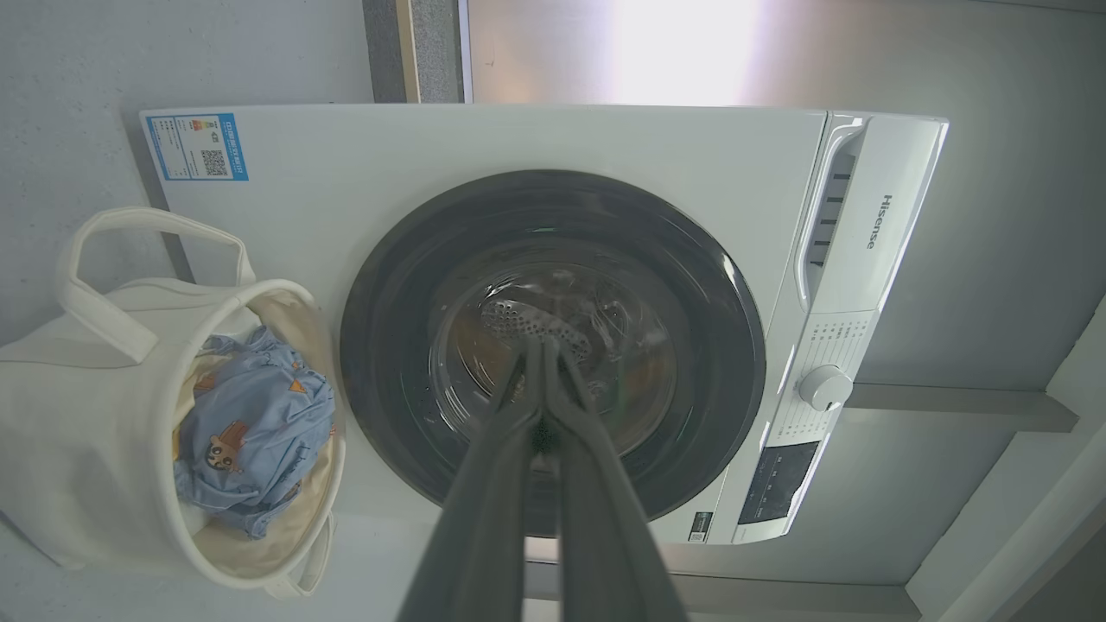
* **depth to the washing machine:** 38.0 centimetres
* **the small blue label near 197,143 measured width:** 6.3 centimetres
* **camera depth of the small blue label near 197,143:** 41.0 centimetres
